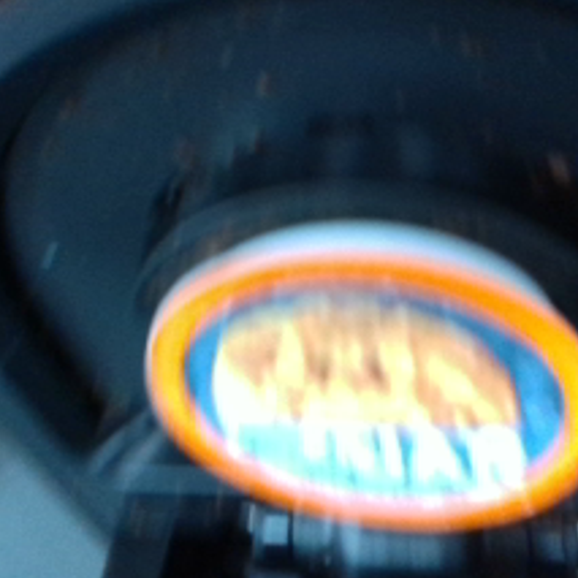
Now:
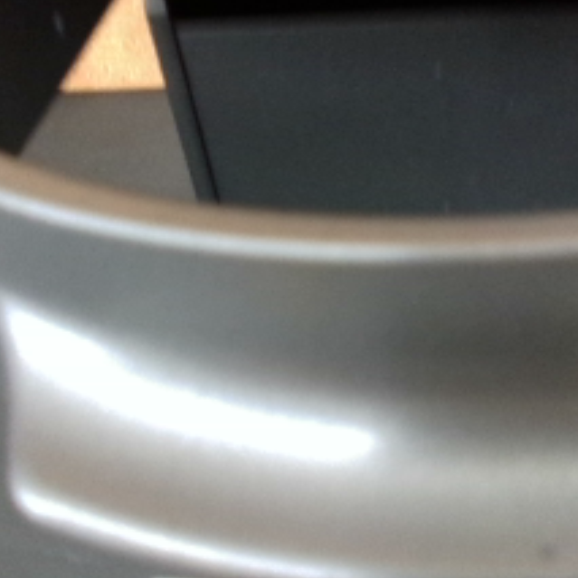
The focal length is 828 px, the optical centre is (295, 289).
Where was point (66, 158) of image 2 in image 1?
hidden
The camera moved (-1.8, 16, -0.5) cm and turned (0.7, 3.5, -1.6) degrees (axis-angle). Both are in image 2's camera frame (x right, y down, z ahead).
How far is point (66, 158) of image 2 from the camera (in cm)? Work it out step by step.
Match in image 1: hidden, so can't triangulate
Estimated depth: about 52.0 cm
